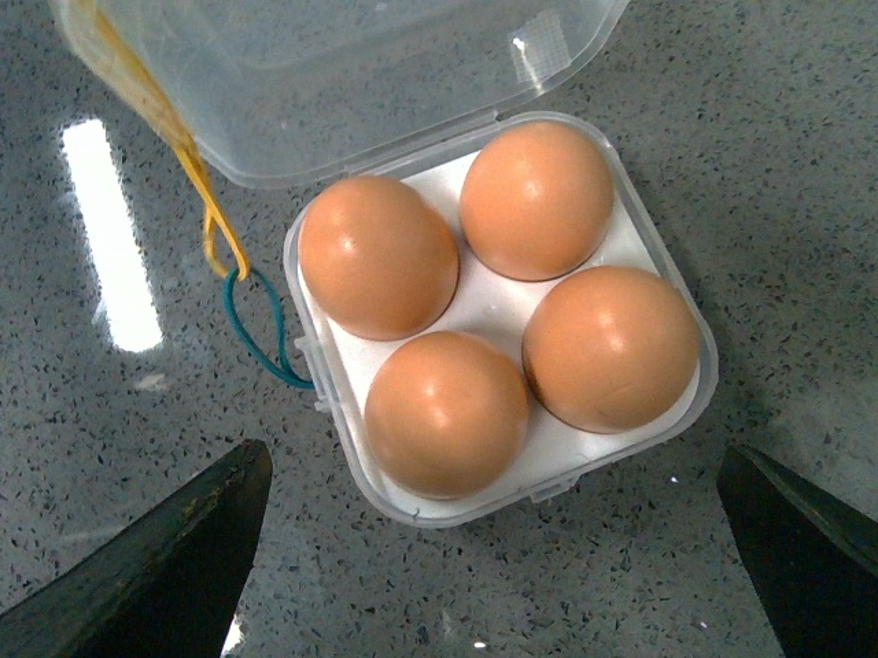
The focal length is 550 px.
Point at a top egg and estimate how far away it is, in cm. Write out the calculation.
Location: (538, 185)
Endpoints: (480, 259), (594, 144)
Size in the image = sqrt((594 - 480)^2 + (259 - 144)^2) = 162 px
Real size ≈ 4.1 cm
Depth = focal length * real size / size in the image = 550 * 4.1 / 162 = 13.9 cm
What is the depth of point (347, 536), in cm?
17.0
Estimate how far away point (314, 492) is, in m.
0.174
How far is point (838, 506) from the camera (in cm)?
7.9
